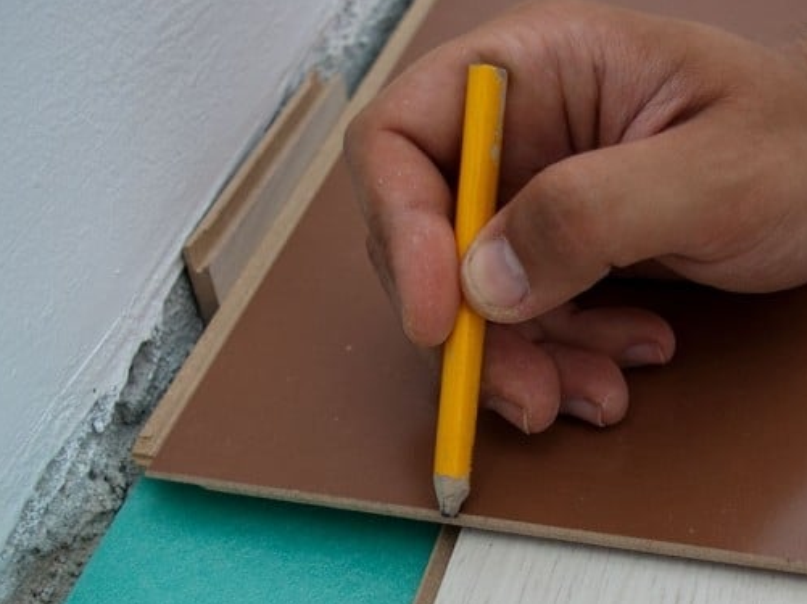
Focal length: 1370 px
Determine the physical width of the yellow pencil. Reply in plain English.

The span of the yellow pencil from edge to edge is 0.006m.

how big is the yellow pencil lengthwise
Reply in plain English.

Tip to tip, the yellow pencil measures about 0.103m.

